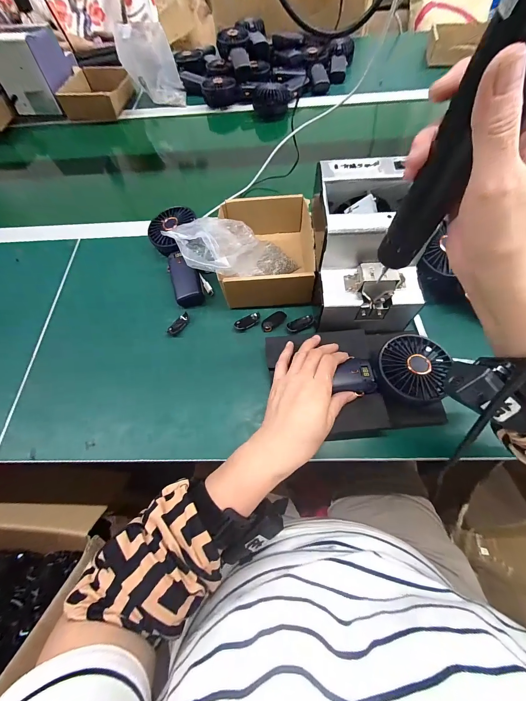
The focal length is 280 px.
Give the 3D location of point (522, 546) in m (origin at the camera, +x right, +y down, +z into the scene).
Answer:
(0.423, 0.319, 0.459)

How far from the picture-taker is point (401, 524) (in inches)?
18.86

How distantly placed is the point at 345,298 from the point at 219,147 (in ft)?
2.54

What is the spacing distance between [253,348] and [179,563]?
0.852ft

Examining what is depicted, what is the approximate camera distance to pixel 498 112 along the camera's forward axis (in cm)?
14.2

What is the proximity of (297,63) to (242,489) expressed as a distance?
3.429 ft

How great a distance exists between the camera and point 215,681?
0.19 meters

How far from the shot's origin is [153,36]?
661mm

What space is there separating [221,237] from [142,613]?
41.2 cm

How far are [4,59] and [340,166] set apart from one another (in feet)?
2.96

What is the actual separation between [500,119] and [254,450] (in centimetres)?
29.7

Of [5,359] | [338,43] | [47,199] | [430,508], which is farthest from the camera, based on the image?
[5,359]

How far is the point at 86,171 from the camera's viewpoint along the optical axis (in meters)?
1.01

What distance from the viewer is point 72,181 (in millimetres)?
973

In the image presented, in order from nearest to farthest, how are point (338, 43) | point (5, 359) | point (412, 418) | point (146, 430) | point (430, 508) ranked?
point (412, 418) → point (146, 430) → point (430, 508) → point (338, 43) → point (5, 359)

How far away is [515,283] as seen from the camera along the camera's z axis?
7.26 inches

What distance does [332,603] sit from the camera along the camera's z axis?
0.24 m

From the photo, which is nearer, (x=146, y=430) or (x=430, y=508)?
(x=146, y=430)

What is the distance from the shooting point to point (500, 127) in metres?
0.14

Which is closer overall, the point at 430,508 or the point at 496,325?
the point at 496,325

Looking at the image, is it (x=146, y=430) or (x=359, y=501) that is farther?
(x=359, y=501)

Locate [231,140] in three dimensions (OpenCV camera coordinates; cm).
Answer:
(-9.3, -61.8, 82.9)

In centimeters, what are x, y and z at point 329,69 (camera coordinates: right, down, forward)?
(18.3, -77.8, 77.7)
